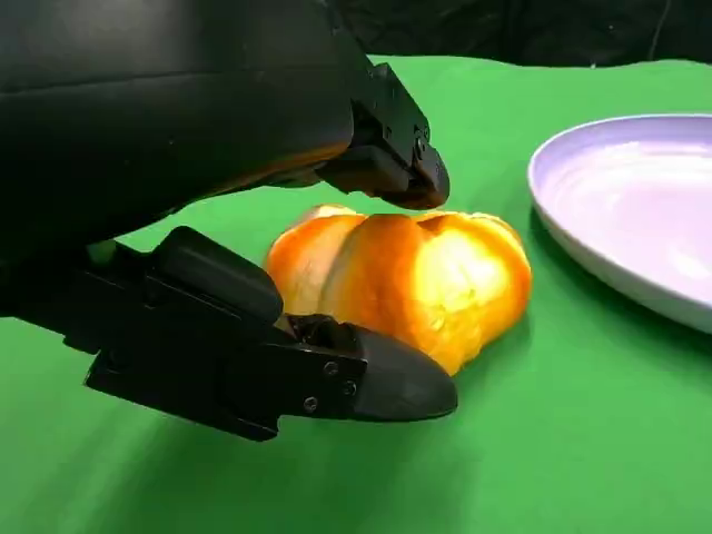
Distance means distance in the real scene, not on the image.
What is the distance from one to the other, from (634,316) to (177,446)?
18.1 cm

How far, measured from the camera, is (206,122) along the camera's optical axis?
62 mm

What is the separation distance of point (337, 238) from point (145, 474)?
9.8cm

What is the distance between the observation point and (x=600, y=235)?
0.219m

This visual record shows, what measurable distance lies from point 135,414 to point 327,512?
8.0 cm

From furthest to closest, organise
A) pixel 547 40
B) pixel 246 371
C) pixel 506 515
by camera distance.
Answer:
pixel 547 40 > pixel 506 515 > pixel 246 371

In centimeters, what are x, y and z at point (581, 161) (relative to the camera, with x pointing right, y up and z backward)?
(13.4, 6.5, -26.5)

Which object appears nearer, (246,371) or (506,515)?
(246,371)

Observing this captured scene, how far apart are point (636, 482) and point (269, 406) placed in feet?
0.368

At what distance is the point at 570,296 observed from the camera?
19.0 cm

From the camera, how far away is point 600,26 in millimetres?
754

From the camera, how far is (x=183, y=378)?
0.081 metres

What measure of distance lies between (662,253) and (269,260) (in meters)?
0.184

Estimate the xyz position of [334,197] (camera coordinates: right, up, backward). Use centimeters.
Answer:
(-1.7, 4.4, -27.4)

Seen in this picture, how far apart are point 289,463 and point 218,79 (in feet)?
0.385

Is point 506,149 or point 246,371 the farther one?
point 506,149

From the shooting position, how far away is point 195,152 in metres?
0.062

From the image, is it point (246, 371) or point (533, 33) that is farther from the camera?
point (533, 33)

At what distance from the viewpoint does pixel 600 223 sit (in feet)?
0.748

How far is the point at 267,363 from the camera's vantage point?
84 mm

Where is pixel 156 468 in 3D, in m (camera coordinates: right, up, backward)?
(-0.066, -0.065, -0.140)

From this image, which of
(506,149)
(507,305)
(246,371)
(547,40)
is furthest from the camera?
(547,40)

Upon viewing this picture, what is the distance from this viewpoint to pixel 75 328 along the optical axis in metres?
0.073
